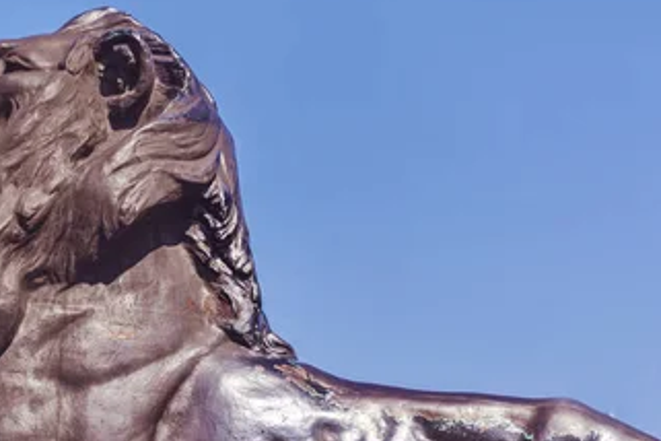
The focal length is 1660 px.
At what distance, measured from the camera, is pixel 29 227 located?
462 centimetres

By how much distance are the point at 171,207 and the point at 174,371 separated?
1.57 ft

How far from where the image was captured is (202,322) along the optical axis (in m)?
4.76

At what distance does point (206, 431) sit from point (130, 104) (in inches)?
38.7

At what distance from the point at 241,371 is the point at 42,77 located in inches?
41.0

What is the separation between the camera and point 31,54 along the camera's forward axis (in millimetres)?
4877

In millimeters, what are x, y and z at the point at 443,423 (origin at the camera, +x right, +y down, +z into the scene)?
(319, 571, 4657)

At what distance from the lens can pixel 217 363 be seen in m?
4.67

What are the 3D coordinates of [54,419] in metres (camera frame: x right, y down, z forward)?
(-0.75, 0.54, 4.49)

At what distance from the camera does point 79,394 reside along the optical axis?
4.53 metres

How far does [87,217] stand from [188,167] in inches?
13.0

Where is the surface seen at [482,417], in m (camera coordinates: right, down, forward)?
(0.43, 0.55, 4.65)

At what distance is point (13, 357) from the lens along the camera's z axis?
4559 mm

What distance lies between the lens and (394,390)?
4767 millimetres

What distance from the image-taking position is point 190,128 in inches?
189

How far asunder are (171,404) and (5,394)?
460mm

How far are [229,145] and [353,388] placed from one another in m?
0.82

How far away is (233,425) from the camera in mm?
4556
